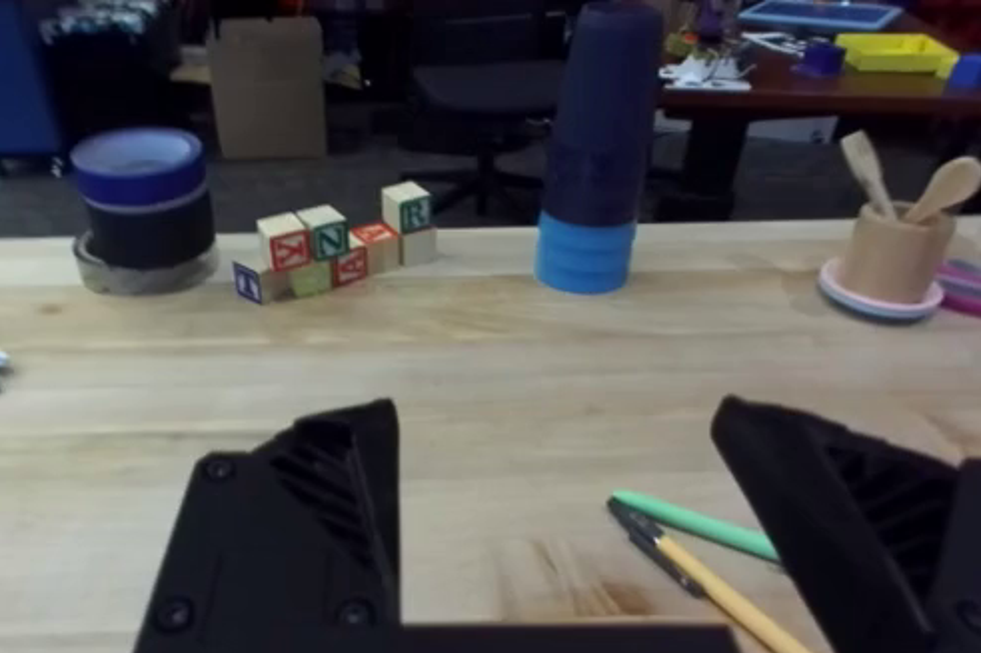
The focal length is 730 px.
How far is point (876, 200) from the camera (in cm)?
52.3
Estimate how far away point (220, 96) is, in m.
3.010
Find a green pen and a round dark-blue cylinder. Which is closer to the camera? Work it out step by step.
Green pen: at (746, 540), depth ~ 36.2 cm
Round dark-blue cylinder: at (138, 166), depth ~ 53.0 cm
Comparison: 36.2 < 53.0
Closer: green pen
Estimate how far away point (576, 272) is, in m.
0.560
